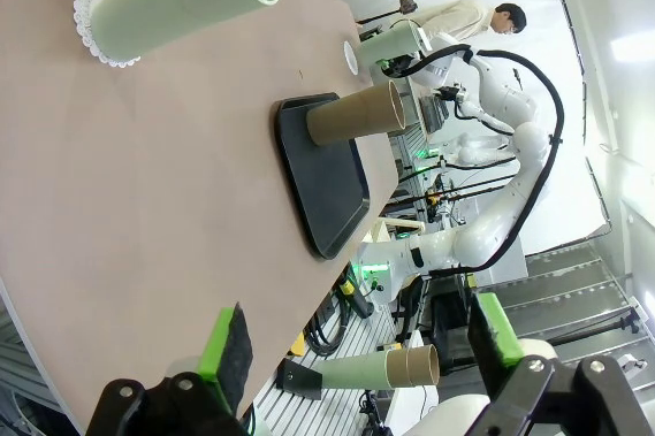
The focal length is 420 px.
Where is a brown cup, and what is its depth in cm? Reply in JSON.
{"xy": [372, 111], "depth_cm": 66.9}
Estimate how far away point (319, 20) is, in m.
0.92
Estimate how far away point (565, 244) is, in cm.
350.9
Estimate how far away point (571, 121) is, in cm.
354.3
